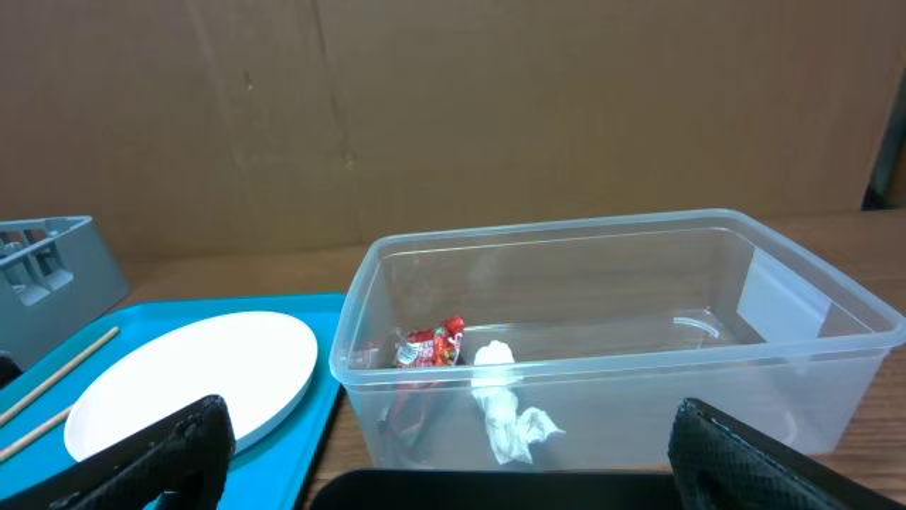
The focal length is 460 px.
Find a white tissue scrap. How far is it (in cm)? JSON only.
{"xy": [514, 431], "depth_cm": 28.0}
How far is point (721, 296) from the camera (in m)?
0.413
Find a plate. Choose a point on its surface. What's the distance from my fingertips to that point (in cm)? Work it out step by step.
Where the fingertips would meet: at (447, 422), depth ≈ 9.5 cm
Plate: at (241, 356), depth ≈ 42.4 cm
Forward = object depth − fingertip depth = 42.4 − 9.5 = 32.9 cm
Right of the fingertips ≈ -19.2 cm
Down from the fingertips ≈ 6.1 cm
Total distance = √(forward² + right² + down²) = √(32.9² + (-19.2)² + 6.1²) = 38.6 cm
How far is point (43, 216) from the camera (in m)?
0.646
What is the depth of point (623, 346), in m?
0.403
